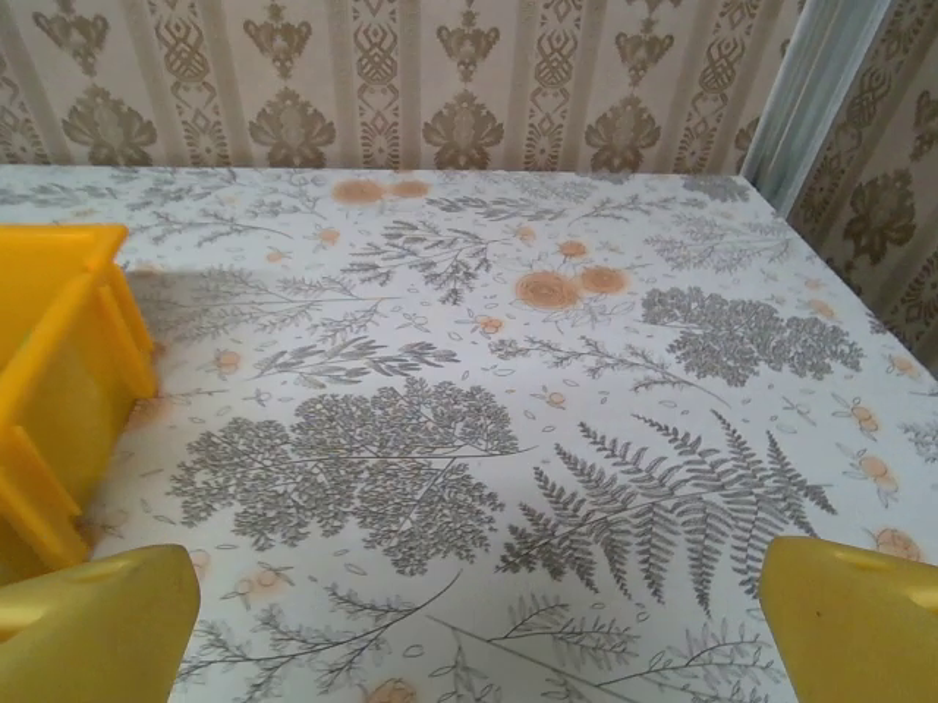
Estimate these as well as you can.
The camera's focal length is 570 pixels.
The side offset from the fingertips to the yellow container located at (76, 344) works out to 0.15 meters to the left.
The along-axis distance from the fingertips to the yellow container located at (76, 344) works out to 0.13 meters.
